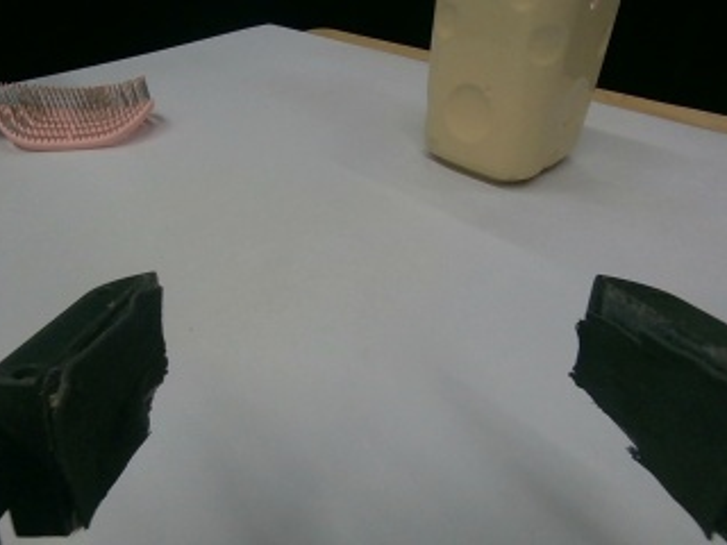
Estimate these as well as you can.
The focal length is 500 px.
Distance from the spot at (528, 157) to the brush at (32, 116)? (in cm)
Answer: 36.8cm or so.
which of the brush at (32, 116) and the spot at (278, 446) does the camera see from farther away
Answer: The farther one is the brush at (32, 116).
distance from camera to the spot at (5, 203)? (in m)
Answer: Roughly 0.297m from the viewpoint.
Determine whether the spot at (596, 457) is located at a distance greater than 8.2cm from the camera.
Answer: Yes.
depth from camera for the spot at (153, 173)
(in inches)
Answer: The spot at (153, 173) sits about 12.9in away.
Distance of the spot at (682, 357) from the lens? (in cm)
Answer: Roughly 7.6cm.
